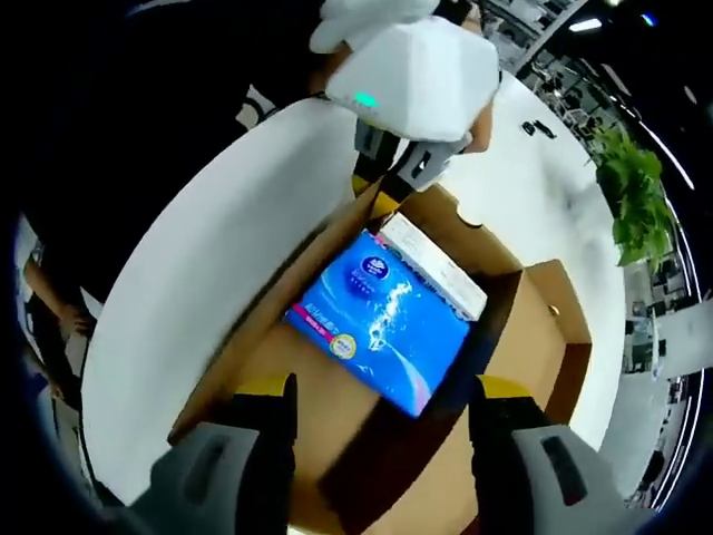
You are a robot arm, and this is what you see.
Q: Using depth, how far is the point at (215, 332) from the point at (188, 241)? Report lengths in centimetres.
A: 10.6 centimeters.
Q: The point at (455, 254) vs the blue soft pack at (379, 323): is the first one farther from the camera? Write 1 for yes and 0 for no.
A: 1
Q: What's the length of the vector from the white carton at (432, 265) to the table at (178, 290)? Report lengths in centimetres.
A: 25.4 centimeters.
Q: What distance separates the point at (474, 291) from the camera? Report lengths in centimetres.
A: 19.8 centimeters.
